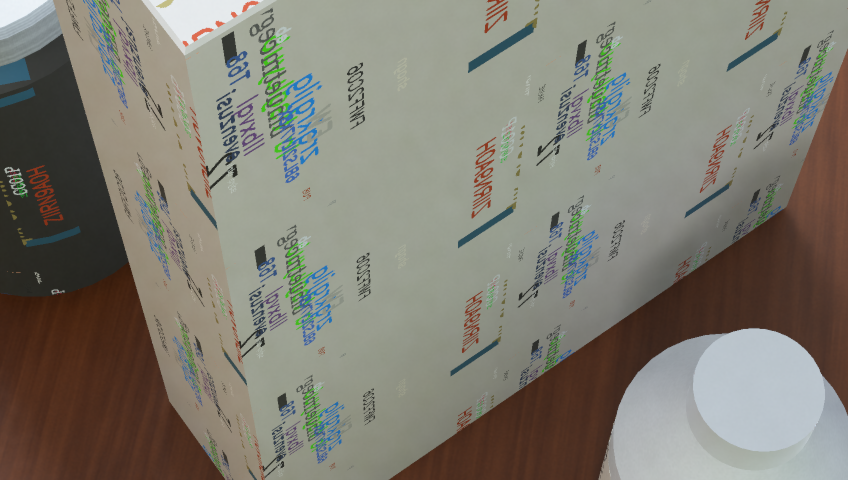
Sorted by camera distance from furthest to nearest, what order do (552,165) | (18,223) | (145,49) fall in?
1. (18,223)
2. (552,165)
3. (145,49)

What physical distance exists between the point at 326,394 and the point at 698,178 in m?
0.12

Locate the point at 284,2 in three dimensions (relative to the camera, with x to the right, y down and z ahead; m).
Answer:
(-0.023, -0.038, 0.328)

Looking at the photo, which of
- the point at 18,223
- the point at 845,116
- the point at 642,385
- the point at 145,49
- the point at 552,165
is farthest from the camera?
the point at 845,116

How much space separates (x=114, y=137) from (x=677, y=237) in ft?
0.67

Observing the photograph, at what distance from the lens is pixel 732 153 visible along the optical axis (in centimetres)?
54.2

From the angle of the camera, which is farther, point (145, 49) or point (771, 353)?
point (771, 353)

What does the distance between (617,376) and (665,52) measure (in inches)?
6.46

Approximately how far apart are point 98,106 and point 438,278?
9.9 centimetres

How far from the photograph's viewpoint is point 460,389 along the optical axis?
55.5 cm

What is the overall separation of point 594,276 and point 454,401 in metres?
0.05

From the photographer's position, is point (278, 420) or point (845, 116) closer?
point (278, 420)

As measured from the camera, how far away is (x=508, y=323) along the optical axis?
535 millimetres

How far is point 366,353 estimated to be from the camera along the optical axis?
484 millimetres

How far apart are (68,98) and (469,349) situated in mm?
122

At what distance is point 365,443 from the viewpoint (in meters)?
0.54

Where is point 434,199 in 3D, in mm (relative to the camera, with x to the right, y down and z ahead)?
(2, -9, 435)

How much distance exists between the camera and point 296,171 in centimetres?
38.1

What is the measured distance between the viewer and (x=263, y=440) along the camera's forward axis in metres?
0.49

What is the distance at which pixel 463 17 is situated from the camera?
37.4cm

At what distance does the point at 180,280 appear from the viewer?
450 mm

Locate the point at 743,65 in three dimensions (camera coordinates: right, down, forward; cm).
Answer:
(7.8, -4.2, 49.2)

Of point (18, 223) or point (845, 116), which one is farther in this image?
point (845, 116)
